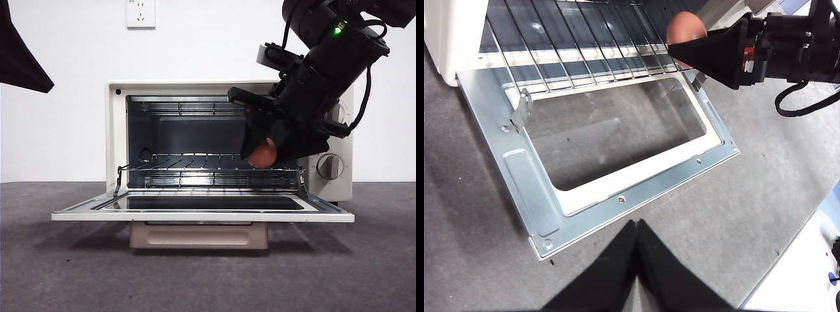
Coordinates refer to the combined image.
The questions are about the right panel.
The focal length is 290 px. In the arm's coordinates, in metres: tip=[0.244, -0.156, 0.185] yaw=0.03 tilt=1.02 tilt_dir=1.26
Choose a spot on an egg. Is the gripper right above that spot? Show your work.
Egg: at (685, 29)
Going straight down, the gripper lands at: (543, 288)
Offset right in the picture ≈ 0.085 m
Offset up in the picture ≈ 0.256 m
Picture right, in the arm's axes = (cos(yaw), sin(yaw)) = (cos(0.03), sin(0.03)) = (1.000, 0.030)
Picture up, in the arm's axes = (-sin(yaw), cos(yaw)) = (-0.030, 1.000)
Move = offset right × picture right + offset up × picture up = 0.085 × (1.000, 0.030) + 0.256 × (-0.030, 1.000) = (0.077, 0.259) m
New position = tip + move = (0.244, -0.156) + (0.077, 0.259) = (0.321, 0.103) m
Distance to move = √(0.077² + 0.259²) = 0.270 m
Lined up (within 0.02 m)? 0.270 ≥ 0.02, so no
